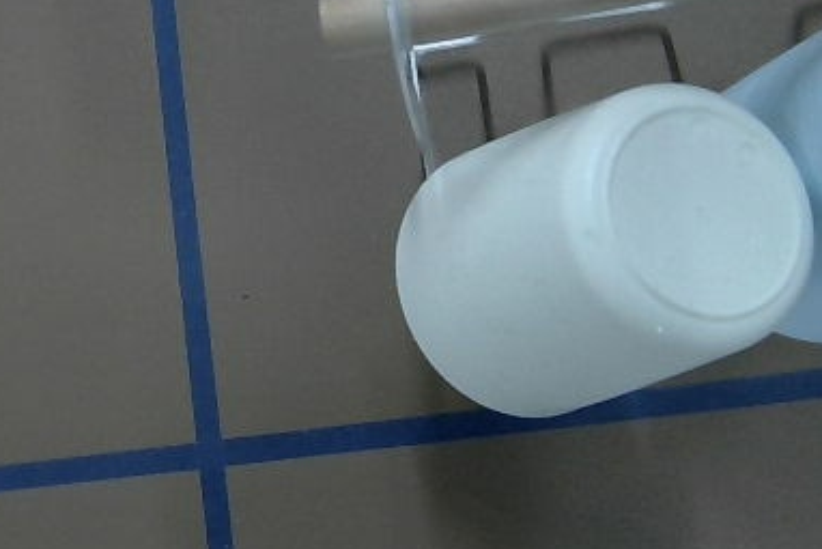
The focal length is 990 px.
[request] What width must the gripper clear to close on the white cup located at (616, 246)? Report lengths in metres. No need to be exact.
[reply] 0.06 metres
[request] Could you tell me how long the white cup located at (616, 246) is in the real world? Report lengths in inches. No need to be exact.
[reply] 4 inches
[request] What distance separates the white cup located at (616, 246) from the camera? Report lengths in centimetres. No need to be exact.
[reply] 19 centimetres
